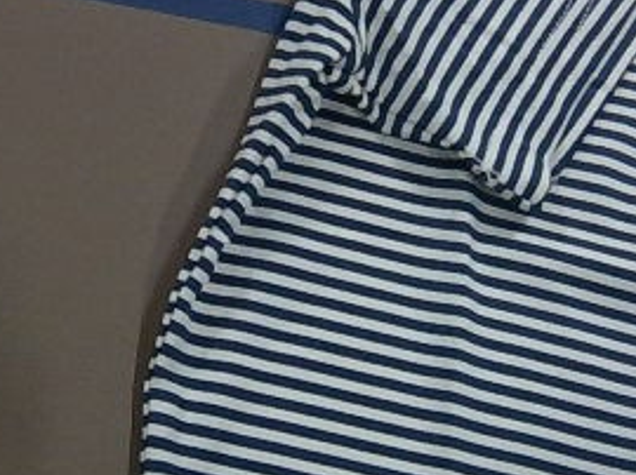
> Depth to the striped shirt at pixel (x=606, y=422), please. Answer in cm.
Around 32.6 cm.
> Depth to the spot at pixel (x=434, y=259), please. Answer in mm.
It's about 322 mm away.
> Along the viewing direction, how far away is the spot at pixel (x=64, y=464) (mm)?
Close to 280 mm.
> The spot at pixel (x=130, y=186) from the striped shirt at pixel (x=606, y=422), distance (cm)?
Looks like 15.4 cm.
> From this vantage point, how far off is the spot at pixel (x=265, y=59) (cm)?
About 32.6 cm.
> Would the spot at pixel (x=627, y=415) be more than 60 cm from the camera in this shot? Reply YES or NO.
NO
